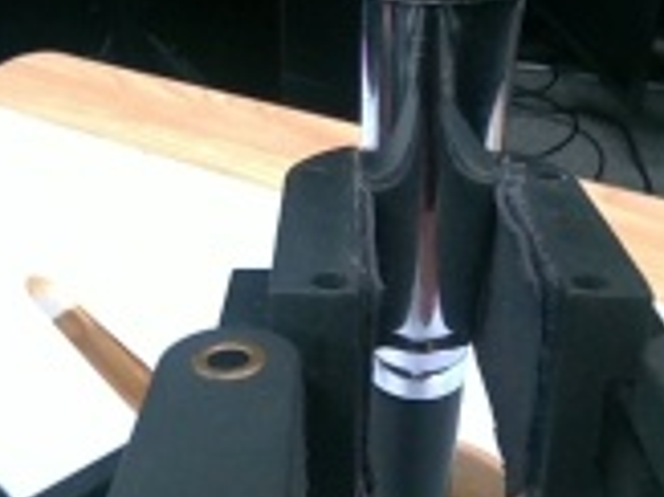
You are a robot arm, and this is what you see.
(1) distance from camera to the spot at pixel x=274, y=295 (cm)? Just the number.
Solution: 7.7
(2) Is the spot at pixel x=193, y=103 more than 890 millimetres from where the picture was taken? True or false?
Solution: false
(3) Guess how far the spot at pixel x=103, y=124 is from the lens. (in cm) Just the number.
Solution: 50.3
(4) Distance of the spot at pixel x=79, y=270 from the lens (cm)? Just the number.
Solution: 36.6
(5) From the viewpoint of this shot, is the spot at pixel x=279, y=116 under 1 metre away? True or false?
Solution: true
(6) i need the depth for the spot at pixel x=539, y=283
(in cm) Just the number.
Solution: 8.0
